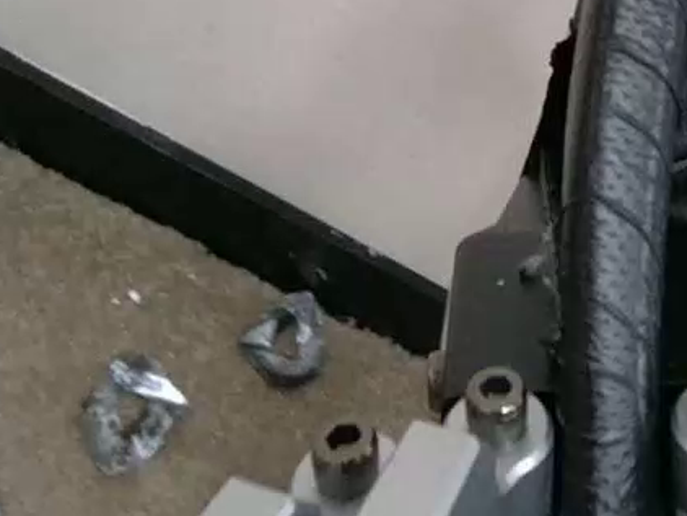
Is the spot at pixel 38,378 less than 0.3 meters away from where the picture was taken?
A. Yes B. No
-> B
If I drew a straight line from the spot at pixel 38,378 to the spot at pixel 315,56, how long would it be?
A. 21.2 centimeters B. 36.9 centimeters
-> A
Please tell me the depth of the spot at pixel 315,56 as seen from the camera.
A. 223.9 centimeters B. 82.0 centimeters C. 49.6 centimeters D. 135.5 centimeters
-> C
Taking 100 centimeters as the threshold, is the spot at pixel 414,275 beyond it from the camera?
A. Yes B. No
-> B
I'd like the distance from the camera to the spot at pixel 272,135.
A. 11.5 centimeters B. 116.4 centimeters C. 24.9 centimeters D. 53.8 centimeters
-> D
